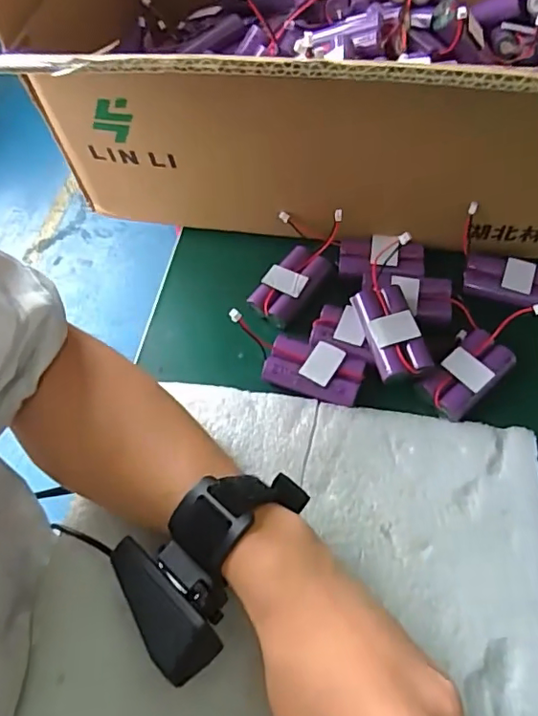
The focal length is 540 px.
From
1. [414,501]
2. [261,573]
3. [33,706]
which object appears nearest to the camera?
[261,573]

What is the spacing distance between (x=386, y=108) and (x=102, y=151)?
210 mm

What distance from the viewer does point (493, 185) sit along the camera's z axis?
0.357 meters

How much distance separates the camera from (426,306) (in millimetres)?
393

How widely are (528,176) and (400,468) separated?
0.700ft

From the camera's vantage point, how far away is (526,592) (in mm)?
298

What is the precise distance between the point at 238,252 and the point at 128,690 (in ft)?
0.996

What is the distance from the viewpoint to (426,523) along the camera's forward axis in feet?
1.052

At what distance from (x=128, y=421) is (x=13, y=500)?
8.7 cm

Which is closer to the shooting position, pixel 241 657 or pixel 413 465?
pixel 241 657

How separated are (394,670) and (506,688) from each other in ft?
0.334

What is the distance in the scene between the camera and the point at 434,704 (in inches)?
8.42

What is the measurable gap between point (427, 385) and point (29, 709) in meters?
0.278

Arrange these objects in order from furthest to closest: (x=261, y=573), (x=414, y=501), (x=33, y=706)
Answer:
(x=414, y=501)
(x=33, y=706)
(x=261, y=573)

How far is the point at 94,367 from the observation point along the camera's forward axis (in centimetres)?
32.7

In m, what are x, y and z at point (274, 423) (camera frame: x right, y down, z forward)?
(0.006, 0.039, 0.358)

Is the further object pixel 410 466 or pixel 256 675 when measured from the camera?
pixel 410 466

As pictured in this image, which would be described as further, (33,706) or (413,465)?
(413,465)

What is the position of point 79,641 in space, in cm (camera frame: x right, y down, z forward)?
(-9.6, 14.5, 30.1)

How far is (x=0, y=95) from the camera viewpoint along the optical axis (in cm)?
170.5

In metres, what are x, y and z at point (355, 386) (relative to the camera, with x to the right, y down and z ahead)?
(0.061, 0.015, 0.362)

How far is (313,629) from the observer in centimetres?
23.7

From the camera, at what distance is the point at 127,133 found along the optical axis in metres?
0.371
